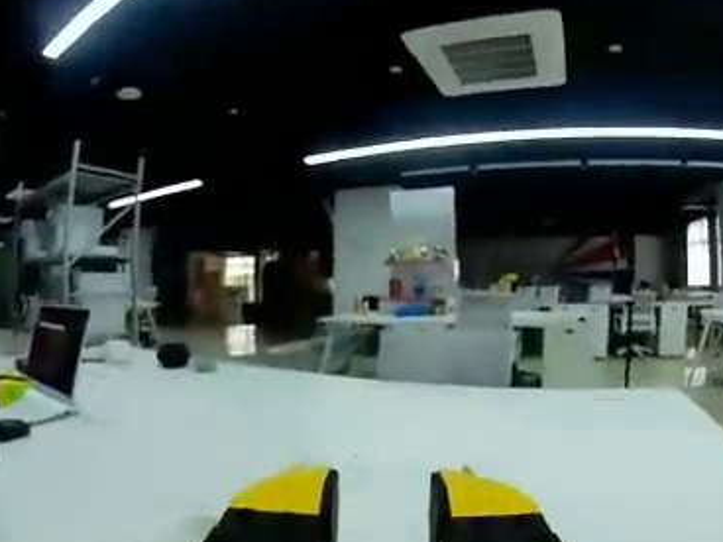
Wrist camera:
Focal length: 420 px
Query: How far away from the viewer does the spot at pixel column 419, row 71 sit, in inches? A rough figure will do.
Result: The depth is 110 inches.
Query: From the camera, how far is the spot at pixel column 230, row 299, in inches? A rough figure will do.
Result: Depth: 215 inches.
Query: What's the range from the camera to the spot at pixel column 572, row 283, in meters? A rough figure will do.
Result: It's roughly 4.95 meters from the lens.
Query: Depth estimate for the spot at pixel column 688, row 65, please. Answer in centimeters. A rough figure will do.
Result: Roughly 201 centimeters.
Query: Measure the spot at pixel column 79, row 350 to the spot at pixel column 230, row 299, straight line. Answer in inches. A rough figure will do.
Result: I'd say 189 inches.
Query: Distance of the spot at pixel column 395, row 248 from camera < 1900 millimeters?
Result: No.
